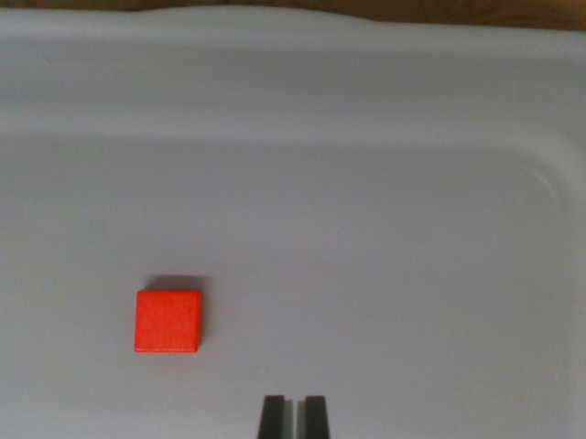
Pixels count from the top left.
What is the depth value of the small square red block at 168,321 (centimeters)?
About 40.5 cm.
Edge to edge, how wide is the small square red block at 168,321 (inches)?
About 1.8 in.
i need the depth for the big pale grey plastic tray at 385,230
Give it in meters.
About 0.436 m.
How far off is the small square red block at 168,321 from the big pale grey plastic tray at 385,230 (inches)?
About 7.0 in.
